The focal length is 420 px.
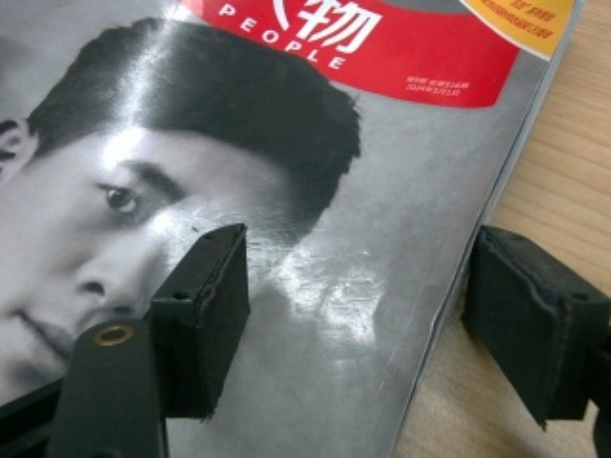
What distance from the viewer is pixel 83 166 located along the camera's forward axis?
11.9cm

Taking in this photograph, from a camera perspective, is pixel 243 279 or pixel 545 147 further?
pixel 545 147

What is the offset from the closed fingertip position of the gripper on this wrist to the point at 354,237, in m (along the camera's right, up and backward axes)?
(-0.002, 0.004, 0.016)

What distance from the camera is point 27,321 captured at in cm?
9.4

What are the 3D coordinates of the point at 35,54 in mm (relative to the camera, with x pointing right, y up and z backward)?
(-97, 63, -152)

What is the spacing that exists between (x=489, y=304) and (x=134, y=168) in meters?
0.096

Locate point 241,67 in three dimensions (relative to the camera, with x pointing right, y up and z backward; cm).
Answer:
(-2.2, 5.5, -14.2)

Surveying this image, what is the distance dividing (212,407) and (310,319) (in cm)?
2.7

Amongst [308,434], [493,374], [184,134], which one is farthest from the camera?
[184,134]

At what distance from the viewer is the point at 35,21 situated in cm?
16.5

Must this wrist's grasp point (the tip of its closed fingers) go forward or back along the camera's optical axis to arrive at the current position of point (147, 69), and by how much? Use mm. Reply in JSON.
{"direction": "forward", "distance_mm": 34}

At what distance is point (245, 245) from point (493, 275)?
0.167ft

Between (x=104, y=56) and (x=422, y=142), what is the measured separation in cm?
11.7

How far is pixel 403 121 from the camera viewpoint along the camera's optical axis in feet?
0.380

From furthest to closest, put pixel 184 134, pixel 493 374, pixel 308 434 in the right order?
pixel 184 134 → pixel 493 374 → pixel 308 434

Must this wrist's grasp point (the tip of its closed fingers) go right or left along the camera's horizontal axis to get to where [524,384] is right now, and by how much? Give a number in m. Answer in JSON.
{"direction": "right", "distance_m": 0.025}

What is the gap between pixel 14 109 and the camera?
0.454ft

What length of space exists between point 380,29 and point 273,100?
0.050 m

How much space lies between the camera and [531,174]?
0.407ft

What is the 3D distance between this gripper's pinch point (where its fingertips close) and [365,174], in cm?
2.1

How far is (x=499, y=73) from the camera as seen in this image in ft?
0.375

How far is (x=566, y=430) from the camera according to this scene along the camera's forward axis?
91mm

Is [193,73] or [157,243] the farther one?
[193,73]

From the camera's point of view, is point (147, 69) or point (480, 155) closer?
point (480, 155)

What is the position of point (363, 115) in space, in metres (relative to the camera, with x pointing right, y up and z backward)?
(0.017, 0.034, -0.122)

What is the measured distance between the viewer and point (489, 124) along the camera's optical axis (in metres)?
0.105

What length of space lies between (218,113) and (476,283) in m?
0.089
